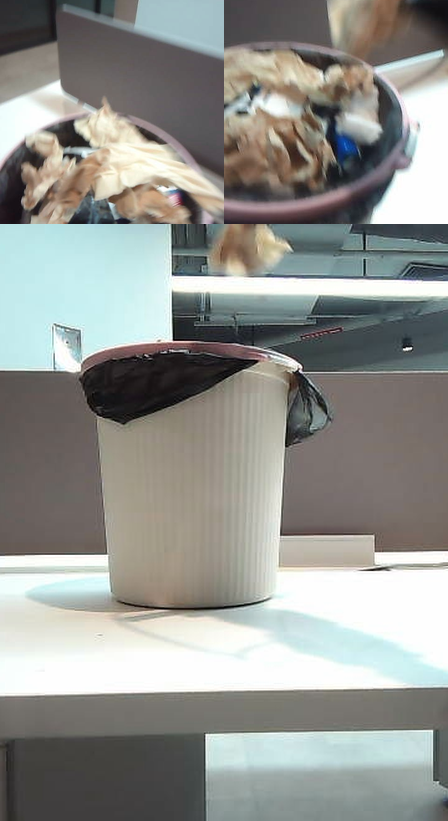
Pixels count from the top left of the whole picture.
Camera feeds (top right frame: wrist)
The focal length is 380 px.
Estimate the distance that separates the spot at (232, 114) and the can located at (272, 210). A rough figure will do.
About 106mm
i need the depth for the can located at (272, 210)
A rough figure will do.
About 287mm
Work out which of the spot at (376, 104) and the spot at (296, 123) is closer to the camera.
The spot at (296, 123)
For the spot at (437, 129) and the spot at (230, 63), whose distance to the camera is larger?
The spot at (437, 129)
